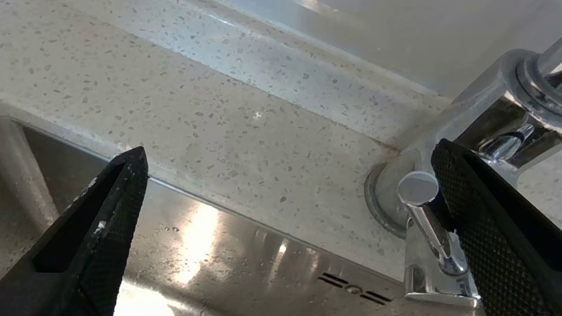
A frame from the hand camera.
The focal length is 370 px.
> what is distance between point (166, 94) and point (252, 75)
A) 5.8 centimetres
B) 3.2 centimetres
A)
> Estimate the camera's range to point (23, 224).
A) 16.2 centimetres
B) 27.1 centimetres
B)
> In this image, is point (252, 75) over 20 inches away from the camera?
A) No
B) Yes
A)
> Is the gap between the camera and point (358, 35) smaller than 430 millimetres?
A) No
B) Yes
B)
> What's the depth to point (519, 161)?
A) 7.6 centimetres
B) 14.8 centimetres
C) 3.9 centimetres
B)
